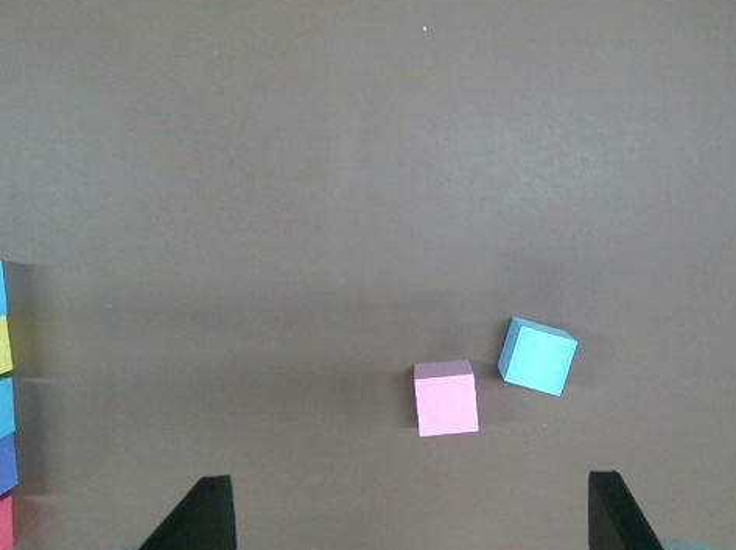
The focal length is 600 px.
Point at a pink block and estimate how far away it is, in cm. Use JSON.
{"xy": [442, 386], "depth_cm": 60.5}
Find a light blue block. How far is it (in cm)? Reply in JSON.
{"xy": [536, 359], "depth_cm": 61.0}
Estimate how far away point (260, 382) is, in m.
0.658
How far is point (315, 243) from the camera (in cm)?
64.7
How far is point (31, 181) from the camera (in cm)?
63.1
